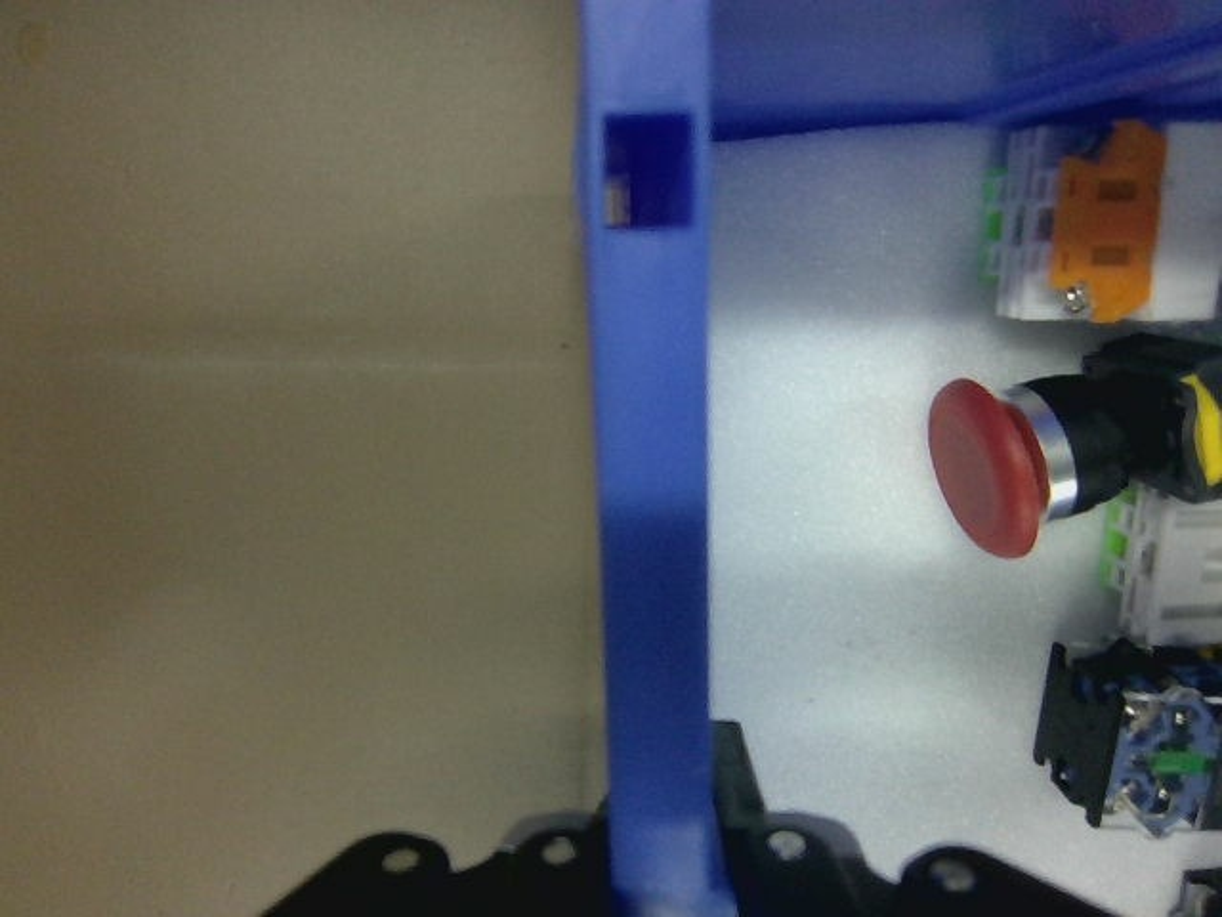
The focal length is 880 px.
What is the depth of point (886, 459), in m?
0.21
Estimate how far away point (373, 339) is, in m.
0.24
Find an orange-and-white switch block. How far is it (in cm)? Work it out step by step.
Pixel: (1098, 237)
Edges: (1107, 125), (1107, 323)
Size in the image = 323 - 125 = 198 px
True size ≈ 3.8 cm
Distance = focal length · true size / size in the image = 880 · 3.8 / 198 = 16.9 cm
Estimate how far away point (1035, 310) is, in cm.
17.8
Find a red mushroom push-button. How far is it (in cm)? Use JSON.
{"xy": [993, 469], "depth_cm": 17.7}
